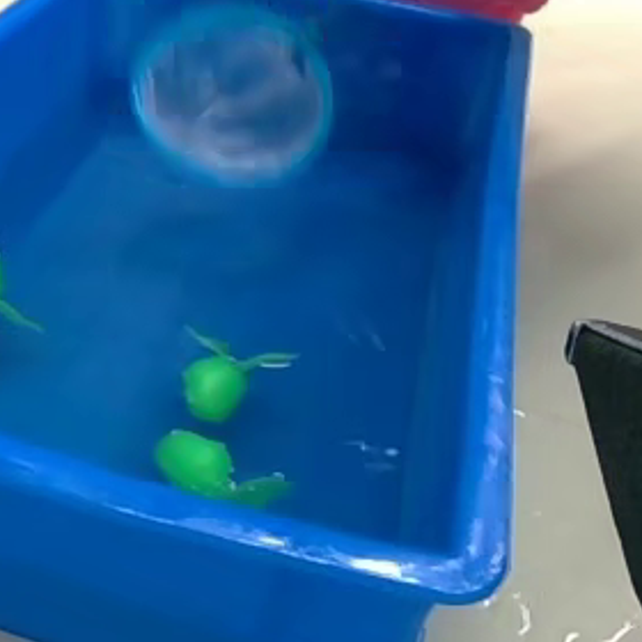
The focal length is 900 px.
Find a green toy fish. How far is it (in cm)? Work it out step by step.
Pixel: (196, 459)
Edge pixels: (157, 451), (286, 493)
Size in pixels = √((286 - 157)² + (493 - 451)²) = 136 px
Actual size ≈ 3.5 cm
Distance = focal length × actual size / size in pixels = 900 × 3.5 / 136 = 23.2 cm
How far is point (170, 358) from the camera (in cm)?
26.4
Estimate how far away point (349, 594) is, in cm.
15.1
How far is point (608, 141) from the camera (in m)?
0.46
